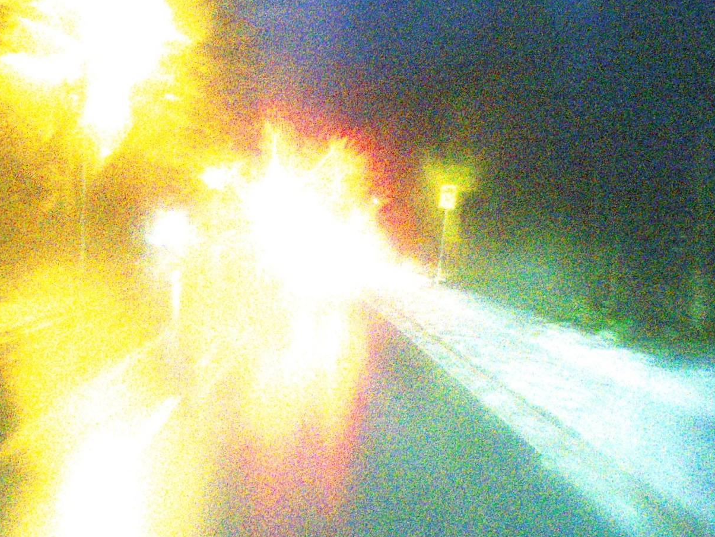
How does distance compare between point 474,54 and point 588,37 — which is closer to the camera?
point 588,37

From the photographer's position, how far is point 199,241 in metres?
58.4

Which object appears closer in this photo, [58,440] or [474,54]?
[58,440]

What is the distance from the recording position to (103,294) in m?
22.9

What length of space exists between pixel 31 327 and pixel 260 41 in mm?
22097

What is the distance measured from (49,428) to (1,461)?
134cm

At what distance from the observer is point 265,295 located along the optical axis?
22.4 m

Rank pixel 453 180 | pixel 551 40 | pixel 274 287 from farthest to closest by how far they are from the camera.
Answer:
pixel 453 180 > pixel 274 287 > pixel 551 40

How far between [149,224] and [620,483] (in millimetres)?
53623

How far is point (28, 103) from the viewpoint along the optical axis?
36.5 m

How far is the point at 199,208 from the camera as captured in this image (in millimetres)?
58409

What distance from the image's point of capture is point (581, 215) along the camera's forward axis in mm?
24082

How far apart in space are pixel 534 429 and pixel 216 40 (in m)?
30.0

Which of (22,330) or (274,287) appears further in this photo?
(274,287)

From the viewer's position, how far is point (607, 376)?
10910 mm

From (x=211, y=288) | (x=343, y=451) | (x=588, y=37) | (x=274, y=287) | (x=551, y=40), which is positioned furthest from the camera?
(x=211, y=288)

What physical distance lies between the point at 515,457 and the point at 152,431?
2.87 meters

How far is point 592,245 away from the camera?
30038mm

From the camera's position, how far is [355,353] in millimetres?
13444

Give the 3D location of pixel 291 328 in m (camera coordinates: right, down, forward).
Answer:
(-1.55, 1.34, 22.34)

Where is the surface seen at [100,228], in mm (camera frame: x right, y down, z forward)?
(-10112, -1493, 37391)

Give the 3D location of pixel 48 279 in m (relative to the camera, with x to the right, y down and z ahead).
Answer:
(-7.92, 0.27, 24.41)

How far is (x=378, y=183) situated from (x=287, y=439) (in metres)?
19.3
